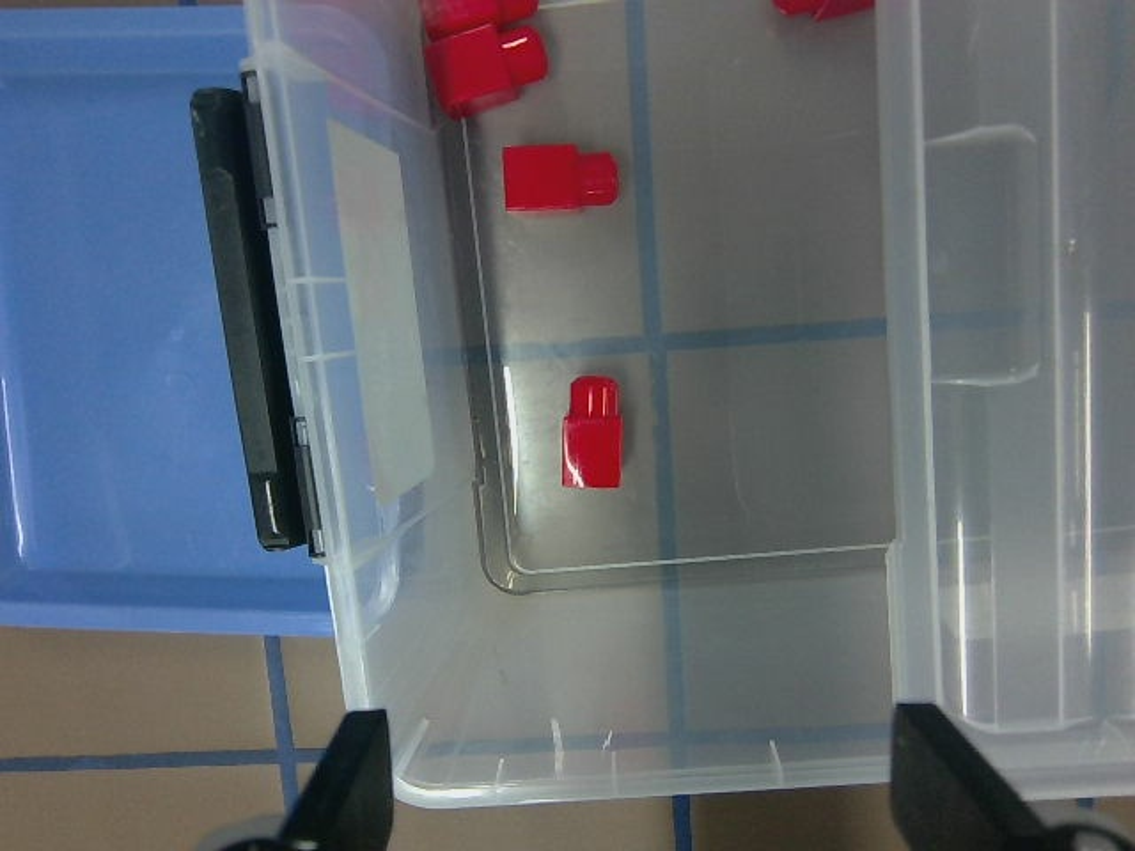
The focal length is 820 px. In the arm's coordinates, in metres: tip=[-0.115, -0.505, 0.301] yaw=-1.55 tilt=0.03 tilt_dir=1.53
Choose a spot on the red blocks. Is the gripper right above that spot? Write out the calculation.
Red blocks: at (594, 431)
Spot straight below the gripper: (618, 479)
Error right in the image ≈ -0.011 m
Error up in the image ≈ 0.025 m
Image right, in the arm's axes = (cos(yaw), sin(yaw)) = (cos(-1.55), sin(-1.55)) = (0.021, -1.000)
Image up, in the arm's axes = (-sin(yaw), cos(yaw)) = (1.000, 0.021)
Move = error right * image right + error up * image up = -0.011 * (0.021, -1.000) + 0.025 * (1.000, 0.021) = (0.025, 0.012) m
Target = tip + move = (-0.115, -0.505) + (0.025, 0.012) = (-0.090, -0.493) m
Distance to move = sqrt(0.025^2 + 0.012^2) = 0.028 m
Lined up (within 0.02 m)? 0.028 >= 0.02, so no
